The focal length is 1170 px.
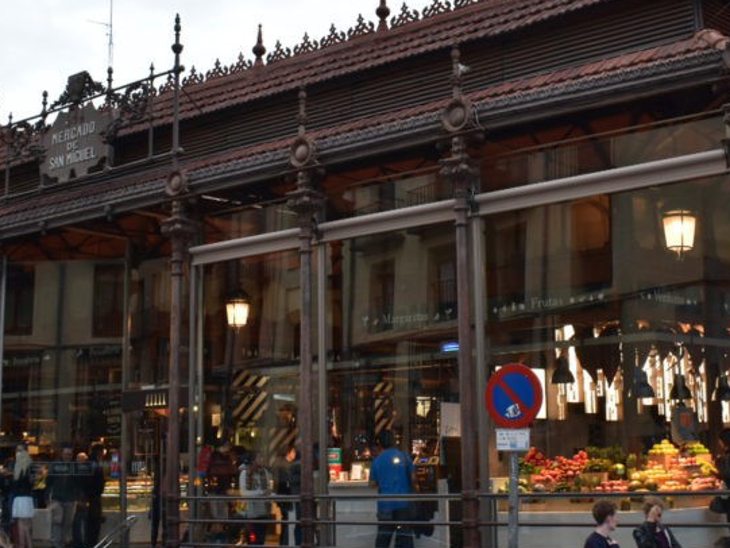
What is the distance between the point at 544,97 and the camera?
13072 millimetres

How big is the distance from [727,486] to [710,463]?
32 centimetres

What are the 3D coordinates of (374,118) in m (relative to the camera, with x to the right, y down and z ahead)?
(0.13, -2.06, 15.44)

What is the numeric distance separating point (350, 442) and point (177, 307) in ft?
11.8

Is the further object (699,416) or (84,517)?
(84,517)

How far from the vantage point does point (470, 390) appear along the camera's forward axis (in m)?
13.7

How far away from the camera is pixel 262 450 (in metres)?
16.6

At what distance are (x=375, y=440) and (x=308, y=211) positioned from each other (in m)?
3.17

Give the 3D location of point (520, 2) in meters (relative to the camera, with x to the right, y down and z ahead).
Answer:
(1.97, -3.46, 14.75)

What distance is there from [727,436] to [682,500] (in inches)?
33.2

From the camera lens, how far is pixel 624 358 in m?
13.3

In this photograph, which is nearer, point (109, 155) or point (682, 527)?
point (682, 527)

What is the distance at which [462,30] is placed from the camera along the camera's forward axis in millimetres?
15099

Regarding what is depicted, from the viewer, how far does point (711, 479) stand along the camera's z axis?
12.0 meters

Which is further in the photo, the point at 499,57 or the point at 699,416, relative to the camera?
the point at 499,57

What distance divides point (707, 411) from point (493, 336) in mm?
2849

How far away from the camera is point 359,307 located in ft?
51.3

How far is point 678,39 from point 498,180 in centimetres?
269

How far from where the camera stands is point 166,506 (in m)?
16.8

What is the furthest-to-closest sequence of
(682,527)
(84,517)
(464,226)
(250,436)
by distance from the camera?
(84,517)
(250,436)
(464,226)
(682,527)

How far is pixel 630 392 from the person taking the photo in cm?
1313

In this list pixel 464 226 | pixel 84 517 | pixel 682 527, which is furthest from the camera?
pixel 84 517

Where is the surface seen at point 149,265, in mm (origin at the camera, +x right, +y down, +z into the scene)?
(-3575, -145, 19752)
